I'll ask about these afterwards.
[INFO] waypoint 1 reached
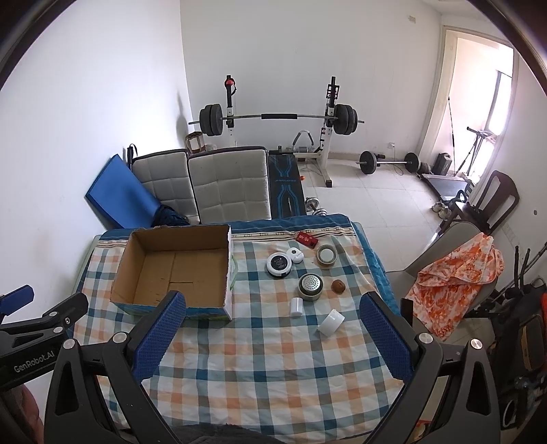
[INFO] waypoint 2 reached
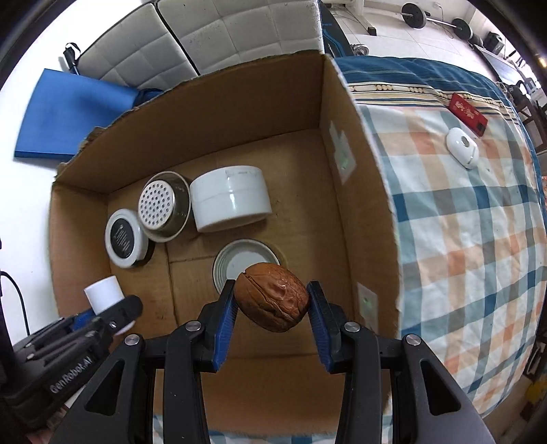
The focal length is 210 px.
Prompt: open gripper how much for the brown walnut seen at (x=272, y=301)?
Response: 3.8 centimeters.

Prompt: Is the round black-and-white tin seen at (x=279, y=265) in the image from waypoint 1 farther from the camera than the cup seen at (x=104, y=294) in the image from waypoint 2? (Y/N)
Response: Y.

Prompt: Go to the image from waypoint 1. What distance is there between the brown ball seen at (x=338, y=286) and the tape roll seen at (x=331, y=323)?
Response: 13.1 centimeters.

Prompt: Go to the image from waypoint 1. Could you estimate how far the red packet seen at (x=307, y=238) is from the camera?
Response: 68.9 centimeters.

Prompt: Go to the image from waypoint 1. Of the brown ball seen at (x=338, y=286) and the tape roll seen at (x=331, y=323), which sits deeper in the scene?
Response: The brown ball.

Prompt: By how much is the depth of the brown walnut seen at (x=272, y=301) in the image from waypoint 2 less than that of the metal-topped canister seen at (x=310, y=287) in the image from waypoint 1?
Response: 44.0 centimeters.

